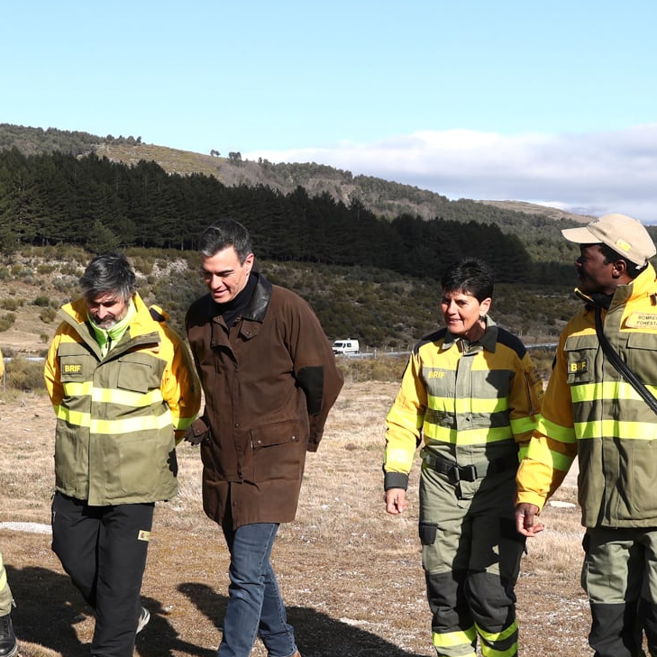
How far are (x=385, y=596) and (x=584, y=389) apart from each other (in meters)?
3.93

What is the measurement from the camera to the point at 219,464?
466cm

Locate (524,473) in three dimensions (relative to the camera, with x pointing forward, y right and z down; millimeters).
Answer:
(4258, 823, 611)

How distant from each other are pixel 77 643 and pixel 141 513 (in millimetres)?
1370

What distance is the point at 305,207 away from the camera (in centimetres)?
7850

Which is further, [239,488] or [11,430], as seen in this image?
[11,430]

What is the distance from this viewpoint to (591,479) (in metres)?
4.00

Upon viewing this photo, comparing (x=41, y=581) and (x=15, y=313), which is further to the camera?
(x=15, y=313)

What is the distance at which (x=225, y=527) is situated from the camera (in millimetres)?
4677

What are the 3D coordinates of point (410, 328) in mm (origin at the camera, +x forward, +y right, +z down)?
(57191, 4623, 8)

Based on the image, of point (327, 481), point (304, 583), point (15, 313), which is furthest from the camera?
point (15, 313)

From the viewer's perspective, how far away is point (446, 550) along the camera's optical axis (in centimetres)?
462

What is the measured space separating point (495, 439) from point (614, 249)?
109cm

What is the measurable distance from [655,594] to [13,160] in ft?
229

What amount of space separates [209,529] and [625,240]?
23.3 ft

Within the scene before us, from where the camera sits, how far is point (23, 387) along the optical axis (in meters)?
24.5

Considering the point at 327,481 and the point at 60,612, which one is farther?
the point at 327,481

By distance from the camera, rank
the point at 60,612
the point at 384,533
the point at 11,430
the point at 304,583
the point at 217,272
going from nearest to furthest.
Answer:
the point at 217,272 < the point at 60,612 < the point at 304,583 < the point at 384,533 < the point at 11,430

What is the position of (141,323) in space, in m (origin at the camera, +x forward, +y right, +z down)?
(4.94, -0.91, -0.03)

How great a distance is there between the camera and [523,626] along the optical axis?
263 inches

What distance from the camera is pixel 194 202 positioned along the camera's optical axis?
240 feet

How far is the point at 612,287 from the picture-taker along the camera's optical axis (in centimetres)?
404

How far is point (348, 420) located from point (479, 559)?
16.3 meters
